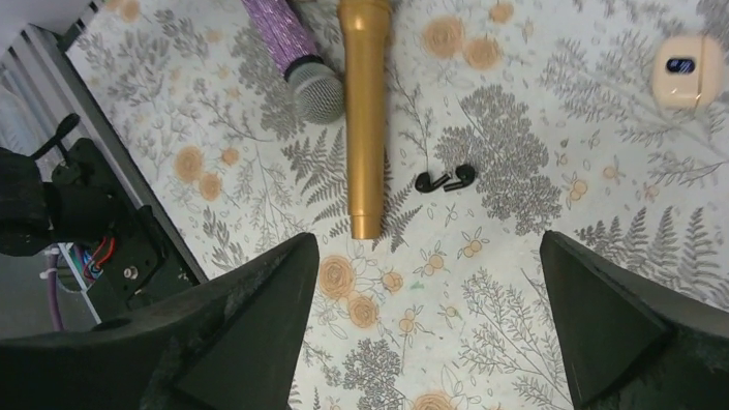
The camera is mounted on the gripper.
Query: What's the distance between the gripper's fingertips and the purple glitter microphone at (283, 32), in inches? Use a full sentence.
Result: Distance from the claw tips to the purple glitter microphone at (283, 32) is estimated at 13.0 inches.
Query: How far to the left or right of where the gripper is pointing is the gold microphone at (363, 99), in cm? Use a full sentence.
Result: The horizontal offset in the image from the tool tip to the gold microphone at (363, 99) is 5.8 centimeters to the left.
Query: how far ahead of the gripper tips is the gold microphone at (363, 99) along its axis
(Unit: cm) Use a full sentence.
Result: The forward offset of the gold microphone at (363, 99) from the gripper's fingertips along the approach axis is 22.1 centimeters.
